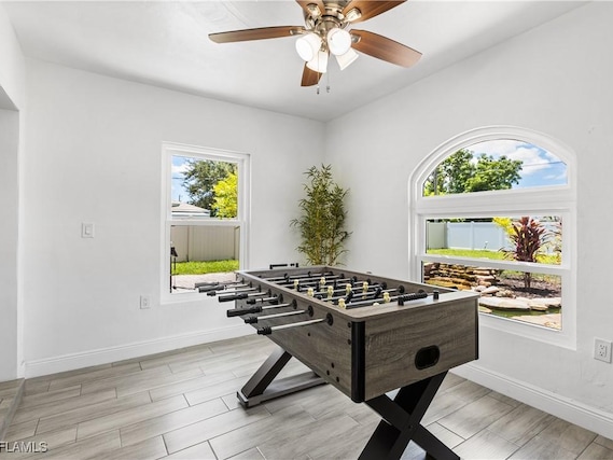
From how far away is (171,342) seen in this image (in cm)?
329

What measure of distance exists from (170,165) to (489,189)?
3.00 meters

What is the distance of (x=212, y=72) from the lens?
291 centimetres

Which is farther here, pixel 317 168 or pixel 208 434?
pixel 317 168

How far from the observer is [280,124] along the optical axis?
13.0ft

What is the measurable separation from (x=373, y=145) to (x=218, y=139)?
66.2 inches

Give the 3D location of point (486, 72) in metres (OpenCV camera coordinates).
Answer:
(1.38, -1.21, 2.46)

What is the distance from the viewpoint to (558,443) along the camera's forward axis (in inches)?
70.2

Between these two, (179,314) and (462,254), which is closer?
(462,254)

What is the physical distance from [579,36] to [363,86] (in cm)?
165

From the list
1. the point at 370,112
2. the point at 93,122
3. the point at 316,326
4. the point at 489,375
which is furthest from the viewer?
the point at 370,112

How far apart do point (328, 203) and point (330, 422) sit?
8.02 ft

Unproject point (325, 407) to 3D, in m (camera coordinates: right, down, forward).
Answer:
(0.13, 1.20, 2.20)

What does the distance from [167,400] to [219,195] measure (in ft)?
6.85

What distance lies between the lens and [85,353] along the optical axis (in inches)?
115

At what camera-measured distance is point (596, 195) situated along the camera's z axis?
1890 millimetres

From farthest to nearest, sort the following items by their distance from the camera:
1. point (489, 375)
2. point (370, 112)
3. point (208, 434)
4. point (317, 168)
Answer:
point (317, 168) > point (370, 112) > point (489, 375) > point (208, 434)

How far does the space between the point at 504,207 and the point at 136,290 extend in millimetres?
3275

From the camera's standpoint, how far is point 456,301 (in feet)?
4.91

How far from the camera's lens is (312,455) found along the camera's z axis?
175cm

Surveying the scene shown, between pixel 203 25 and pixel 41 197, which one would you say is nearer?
pixel 203 25

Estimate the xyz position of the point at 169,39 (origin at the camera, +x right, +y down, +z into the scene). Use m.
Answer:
(-0.99, -1.38, 2.40)

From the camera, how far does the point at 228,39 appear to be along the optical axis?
1.72 m
